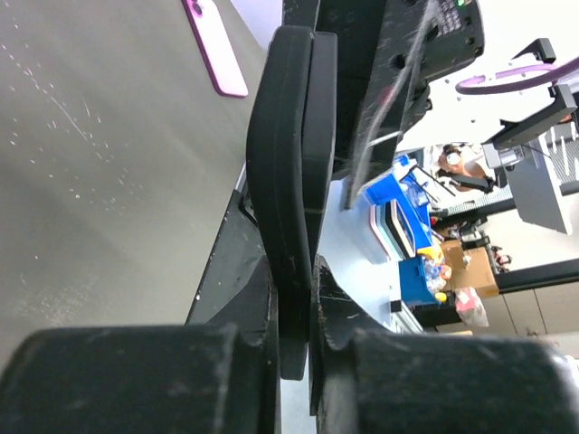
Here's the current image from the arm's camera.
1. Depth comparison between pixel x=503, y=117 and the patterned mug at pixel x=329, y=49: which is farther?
Not in view.
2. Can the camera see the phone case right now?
Yes.
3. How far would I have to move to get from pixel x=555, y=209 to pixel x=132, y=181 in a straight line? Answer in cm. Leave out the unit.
97.9
